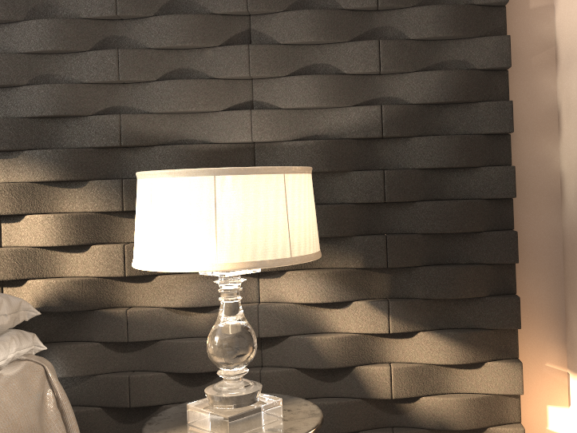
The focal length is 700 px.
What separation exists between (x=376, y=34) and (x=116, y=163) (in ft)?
2.96

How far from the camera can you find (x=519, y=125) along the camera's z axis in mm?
2157

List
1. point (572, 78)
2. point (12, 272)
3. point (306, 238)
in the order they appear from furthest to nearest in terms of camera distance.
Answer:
point (12, 272) → point (572, 78) → point (306, 238)

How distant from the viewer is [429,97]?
2094 millimetres

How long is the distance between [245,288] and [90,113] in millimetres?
719

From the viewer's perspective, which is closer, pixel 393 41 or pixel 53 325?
pixel 393 41

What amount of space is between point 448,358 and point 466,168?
0.58 meters

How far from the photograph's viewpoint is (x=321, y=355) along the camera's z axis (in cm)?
216

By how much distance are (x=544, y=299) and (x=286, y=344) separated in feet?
2.70

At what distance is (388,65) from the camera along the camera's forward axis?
210cm

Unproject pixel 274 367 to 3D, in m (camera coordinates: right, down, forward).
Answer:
(-0.04, 0.47, 2.22)

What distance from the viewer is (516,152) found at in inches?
85.1

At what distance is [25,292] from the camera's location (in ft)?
7.45

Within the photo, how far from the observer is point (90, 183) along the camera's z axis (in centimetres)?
223

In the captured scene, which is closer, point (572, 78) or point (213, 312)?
point (572, 78)

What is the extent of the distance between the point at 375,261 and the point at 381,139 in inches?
14.9

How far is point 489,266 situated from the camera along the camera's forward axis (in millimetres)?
2120

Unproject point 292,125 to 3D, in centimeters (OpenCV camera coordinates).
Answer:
(1, -28, 216)

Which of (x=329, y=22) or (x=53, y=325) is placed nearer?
(x=329, y=22)

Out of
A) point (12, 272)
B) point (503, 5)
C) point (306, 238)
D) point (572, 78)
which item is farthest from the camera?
point (12, 272)

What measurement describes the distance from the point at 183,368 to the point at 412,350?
70 centimetres

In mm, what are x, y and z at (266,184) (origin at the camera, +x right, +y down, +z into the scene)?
(-49, -72, 1599)

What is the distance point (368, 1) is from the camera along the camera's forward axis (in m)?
2.10
